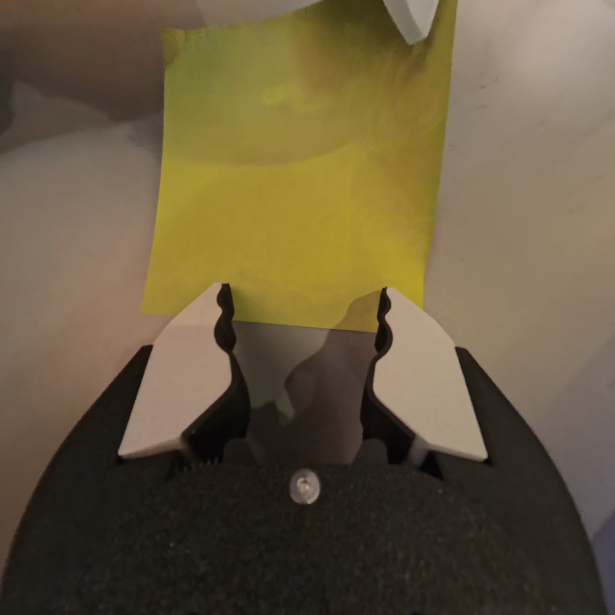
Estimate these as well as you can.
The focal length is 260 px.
> So how far away from us is the spot at (257, 174) in this picture?
(1) 15.4 cm
(2) 32.6 cm
1
> What's the additional depth of the spot at (406, 216) compared with the spot at (201, 463)?
(1) 6.0 cm
(2) 8.6 cm
2
> Depth reading at the spot at (285, 225)?
(1) 114.7 cm
(2) 14.9 cm
(3) 29.5 cm
(4) 58.1 cm
2
